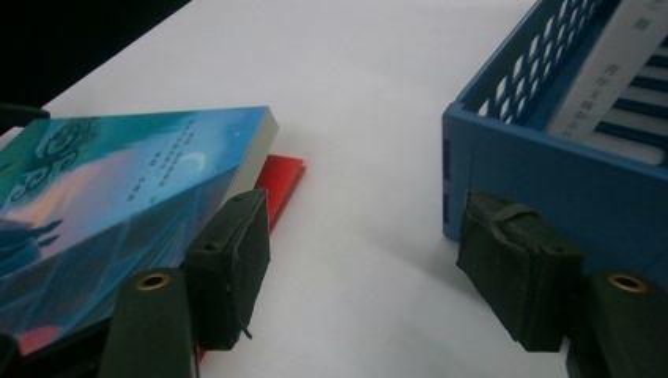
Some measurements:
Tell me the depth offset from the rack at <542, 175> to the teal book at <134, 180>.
0.10 m

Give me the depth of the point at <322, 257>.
0.20 m

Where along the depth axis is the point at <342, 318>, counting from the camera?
0.18 m

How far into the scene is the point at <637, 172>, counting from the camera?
0.09 m

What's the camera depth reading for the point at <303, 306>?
0.19 m

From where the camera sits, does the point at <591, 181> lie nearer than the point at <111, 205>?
Yes

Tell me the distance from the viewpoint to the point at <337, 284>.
0.19 m

